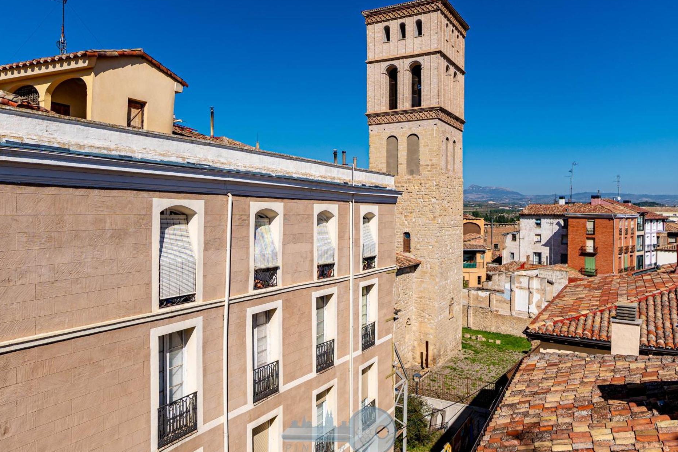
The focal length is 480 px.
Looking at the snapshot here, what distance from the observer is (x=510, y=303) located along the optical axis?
32.9 meters

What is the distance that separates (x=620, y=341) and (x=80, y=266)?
11.1 m

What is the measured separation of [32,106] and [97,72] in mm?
2092

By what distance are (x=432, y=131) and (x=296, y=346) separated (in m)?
17.2

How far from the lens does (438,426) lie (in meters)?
19.8

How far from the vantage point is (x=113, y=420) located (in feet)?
25.1

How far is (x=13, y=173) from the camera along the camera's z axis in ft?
21.2

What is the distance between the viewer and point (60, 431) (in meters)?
7.03

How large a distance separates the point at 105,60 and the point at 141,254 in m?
5.29

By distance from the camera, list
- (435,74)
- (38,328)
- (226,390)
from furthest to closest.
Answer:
(435,74), (226,390), (38,328)

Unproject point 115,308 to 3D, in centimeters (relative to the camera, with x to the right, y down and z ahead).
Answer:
(-358, 133, 772)

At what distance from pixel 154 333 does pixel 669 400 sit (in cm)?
860

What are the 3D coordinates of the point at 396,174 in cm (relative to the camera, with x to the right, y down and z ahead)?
(324, -288, 2694)

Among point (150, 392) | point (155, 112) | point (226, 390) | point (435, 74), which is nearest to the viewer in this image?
point (150, 392)

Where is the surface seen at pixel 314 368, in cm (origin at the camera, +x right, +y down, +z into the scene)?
(-64, 365, 1233)

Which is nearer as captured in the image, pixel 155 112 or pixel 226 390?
pixel 226 390

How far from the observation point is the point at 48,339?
22.3 ft

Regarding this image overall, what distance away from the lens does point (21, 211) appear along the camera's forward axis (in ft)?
21.5

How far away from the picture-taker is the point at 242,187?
10.1 metres

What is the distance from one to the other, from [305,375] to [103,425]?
535 cm

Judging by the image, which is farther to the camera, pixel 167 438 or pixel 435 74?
pixel 435 74

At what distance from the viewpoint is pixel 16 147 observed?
6371 millimetres

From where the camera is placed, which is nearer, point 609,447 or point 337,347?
point 609,447
